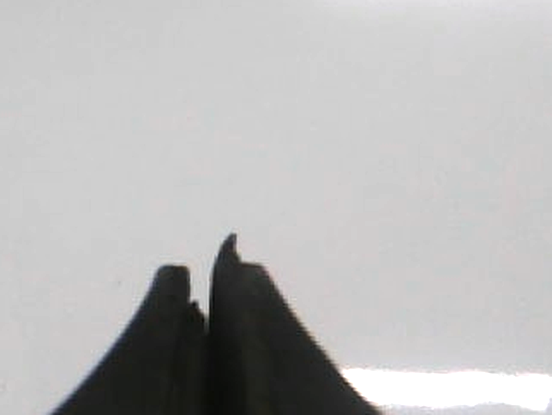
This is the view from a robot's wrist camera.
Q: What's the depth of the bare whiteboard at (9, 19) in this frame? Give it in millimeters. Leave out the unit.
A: 486
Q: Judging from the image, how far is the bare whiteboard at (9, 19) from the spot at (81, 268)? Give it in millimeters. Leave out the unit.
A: 157
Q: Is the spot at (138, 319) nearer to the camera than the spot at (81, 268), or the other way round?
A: spot at (138, 319)
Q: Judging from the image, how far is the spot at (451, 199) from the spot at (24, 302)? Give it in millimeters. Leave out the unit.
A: 238
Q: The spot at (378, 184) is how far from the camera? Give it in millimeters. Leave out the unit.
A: 473
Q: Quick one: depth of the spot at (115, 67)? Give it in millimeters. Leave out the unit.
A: 482
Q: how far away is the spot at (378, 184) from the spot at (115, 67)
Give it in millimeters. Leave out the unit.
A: 164
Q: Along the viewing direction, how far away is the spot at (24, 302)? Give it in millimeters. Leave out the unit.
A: 449
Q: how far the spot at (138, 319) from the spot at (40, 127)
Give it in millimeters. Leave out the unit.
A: 400
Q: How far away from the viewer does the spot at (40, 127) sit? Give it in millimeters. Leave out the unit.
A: 472
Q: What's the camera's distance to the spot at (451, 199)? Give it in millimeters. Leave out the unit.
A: 473
